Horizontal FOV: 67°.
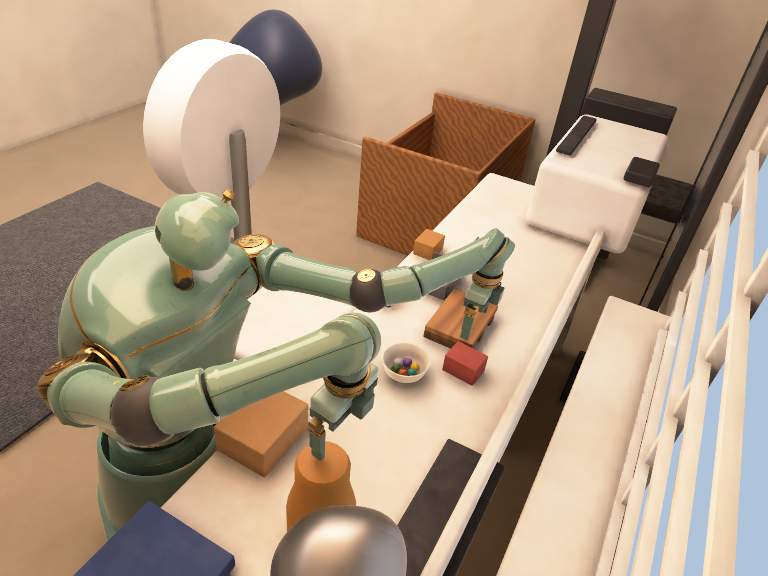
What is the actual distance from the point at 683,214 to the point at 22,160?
12.439ft

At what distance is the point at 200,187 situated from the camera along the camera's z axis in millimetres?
2000

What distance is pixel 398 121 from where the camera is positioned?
3868 mm

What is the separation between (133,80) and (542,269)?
12.635 ft

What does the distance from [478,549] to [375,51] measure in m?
2.982

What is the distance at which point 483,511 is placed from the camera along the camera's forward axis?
46.45 inches

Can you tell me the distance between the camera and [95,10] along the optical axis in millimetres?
3989

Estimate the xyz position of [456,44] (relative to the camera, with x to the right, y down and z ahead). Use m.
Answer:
(0.426, -1.431, 3.420)

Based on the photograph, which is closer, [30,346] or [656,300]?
[656,300]

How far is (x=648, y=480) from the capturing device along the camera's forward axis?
112.3 centimetres

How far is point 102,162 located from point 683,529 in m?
3.931

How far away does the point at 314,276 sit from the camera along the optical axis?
1.250 meters

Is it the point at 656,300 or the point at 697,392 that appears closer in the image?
the point at 697,392

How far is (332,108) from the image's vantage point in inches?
160.29

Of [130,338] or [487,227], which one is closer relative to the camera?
[130,338]

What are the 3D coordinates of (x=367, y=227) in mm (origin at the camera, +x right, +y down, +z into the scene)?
(-92, -338, 3251)

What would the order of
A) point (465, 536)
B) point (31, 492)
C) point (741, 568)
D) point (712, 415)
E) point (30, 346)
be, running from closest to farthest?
point (741, 568) → point (712, 415) → point (465, 536) → point (31, 492) → point (30, 346)

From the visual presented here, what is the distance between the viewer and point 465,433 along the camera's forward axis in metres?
1.345

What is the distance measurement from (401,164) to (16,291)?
1.911m

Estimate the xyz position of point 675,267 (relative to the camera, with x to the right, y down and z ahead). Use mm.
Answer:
(983, -69, 1963)

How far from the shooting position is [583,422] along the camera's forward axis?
140.2cm

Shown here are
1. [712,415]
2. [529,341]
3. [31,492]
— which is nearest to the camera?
[712,415]

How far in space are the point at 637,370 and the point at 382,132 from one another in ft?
9.238
